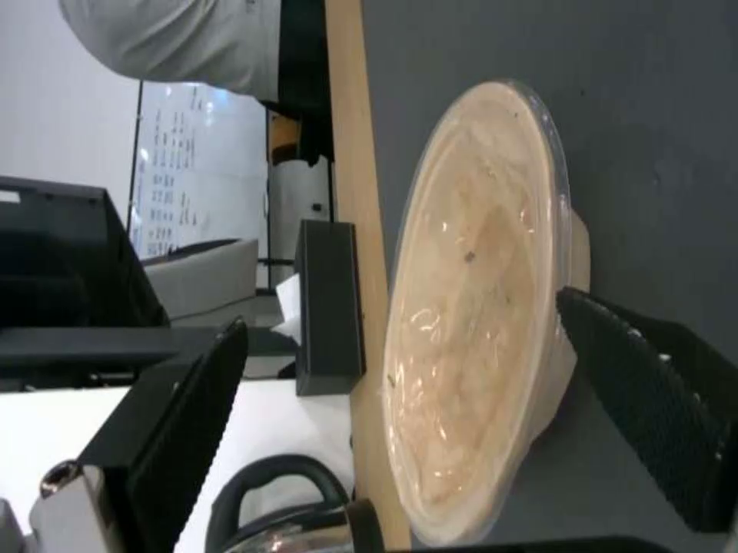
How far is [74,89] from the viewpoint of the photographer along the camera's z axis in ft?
8.443

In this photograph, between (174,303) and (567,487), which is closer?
(567,487)

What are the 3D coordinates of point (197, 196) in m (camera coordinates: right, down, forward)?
(-1.234, -0.461, 2.670)

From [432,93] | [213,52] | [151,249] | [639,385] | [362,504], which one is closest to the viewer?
[639,385]

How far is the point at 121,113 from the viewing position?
263.2 centimetres

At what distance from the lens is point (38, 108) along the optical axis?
2.472 meters

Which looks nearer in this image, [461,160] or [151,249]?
[461,160]

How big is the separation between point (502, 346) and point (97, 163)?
10.036 feet

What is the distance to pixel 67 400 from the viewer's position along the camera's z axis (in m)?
0.564

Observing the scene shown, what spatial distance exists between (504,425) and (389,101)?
16.44 inches

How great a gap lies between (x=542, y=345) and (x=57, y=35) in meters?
3.625

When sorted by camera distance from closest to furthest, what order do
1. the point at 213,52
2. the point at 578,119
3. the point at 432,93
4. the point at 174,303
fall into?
1. the point at 578,119
2. the point at 432,93
3. the point at 213,52
4. the point at 174,303

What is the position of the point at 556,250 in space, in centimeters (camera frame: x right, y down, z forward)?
(7.5, -0.9, 15.0)

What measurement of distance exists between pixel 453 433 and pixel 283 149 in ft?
8.357

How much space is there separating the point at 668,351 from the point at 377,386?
0.484 m

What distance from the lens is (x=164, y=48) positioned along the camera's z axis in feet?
3.508

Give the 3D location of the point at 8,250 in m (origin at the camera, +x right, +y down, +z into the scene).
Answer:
(-0.589, -0.038, 0.600)

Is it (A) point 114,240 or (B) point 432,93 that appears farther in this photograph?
(A) point 114,240

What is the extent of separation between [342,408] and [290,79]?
889 millimetres

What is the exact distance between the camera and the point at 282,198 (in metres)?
2.967

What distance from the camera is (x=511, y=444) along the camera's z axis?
6.76 inches

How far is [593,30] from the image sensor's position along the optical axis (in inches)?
8.16

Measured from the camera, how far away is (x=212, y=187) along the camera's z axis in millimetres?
2723
